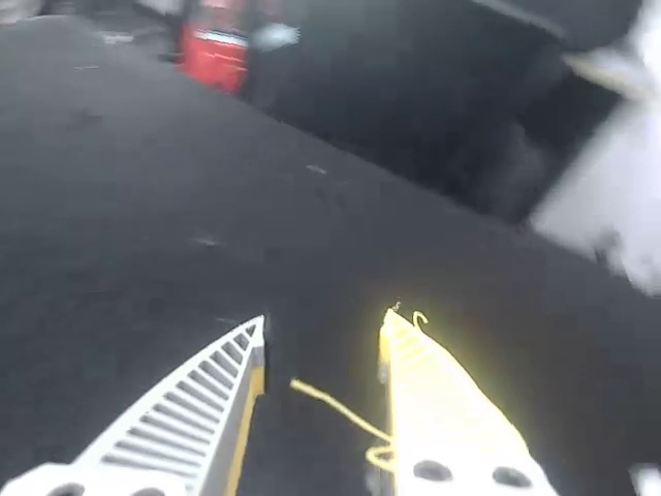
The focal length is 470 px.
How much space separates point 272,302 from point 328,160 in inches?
7.53

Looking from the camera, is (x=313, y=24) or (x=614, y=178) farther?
(x=614, y=178)

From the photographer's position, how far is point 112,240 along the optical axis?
12.32 inches

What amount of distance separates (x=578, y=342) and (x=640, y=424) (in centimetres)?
6.6

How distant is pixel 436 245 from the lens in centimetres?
39.8

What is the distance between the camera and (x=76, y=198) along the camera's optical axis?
0.332 metres

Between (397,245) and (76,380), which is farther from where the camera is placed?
(397,245)

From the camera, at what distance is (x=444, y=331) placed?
330 millimetres

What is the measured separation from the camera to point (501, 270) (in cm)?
39.8

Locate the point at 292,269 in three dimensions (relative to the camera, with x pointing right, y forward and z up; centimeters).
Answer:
(-1.8, 33.5, -1.9)

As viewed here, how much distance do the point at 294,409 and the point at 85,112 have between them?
318 mm

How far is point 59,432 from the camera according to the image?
0.725 feet

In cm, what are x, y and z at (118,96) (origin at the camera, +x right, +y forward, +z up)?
(-18.6, 43.9, 13.7)

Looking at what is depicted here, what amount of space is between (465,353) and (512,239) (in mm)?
164

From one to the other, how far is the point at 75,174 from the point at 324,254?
0.639 ft

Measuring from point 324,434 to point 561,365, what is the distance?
18.9 cm

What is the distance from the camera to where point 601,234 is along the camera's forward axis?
1495mm

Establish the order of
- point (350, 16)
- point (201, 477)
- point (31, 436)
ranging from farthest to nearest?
point (350, 16) > point (31, 436) > point (201, 477)

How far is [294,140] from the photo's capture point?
46.3 centimetres

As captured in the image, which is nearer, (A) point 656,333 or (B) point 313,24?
(A) point 656,333

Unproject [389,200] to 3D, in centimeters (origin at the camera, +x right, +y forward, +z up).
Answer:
(6.6, 42.9, 3.9)

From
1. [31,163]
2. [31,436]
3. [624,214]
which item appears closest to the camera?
[31,436]

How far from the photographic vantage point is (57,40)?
48.7 cm
